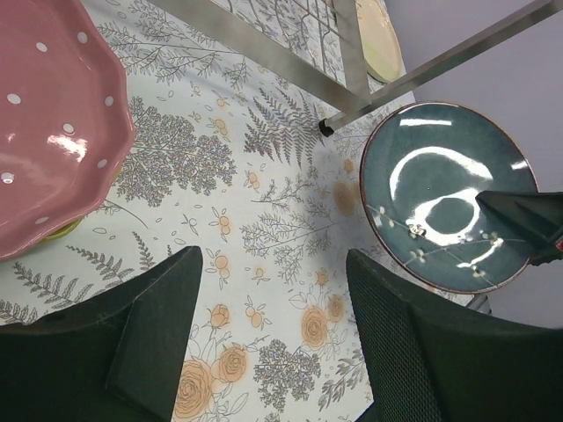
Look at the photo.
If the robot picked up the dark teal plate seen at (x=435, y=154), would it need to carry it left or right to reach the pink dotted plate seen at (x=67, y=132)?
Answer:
left
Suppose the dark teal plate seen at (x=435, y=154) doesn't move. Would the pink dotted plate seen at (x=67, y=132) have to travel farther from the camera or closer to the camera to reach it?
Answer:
farther
